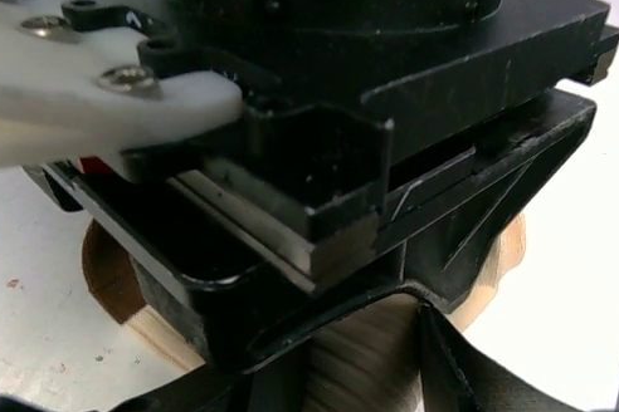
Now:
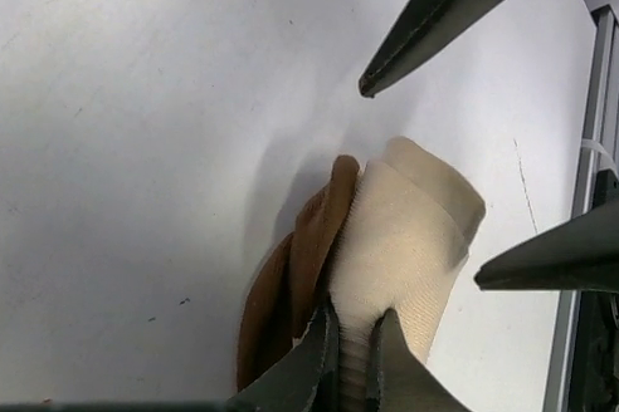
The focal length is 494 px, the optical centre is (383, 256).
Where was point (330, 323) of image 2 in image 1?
on the gripper
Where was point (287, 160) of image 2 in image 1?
hidden
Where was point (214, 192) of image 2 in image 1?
hidden
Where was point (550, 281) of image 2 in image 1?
moved
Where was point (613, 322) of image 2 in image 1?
out of view
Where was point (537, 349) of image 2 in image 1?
[614, 290]
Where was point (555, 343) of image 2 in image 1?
out of view
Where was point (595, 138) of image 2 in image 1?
out of view
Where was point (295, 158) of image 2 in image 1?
hidden
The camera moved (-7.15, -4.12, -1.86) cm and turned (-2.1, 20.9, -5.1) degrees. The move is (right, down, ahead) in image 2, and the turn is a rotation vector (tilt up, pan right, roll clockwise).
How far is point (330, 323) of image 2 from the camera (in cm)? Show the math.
Match in image 1: it moves with the camera, so can't triangulate
Depth ≈ 12.4 cm
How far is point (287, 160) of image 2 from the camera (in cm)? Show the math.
Match in image 1: hidden, so can't triangulate
Depth ≈ 16.9 cm
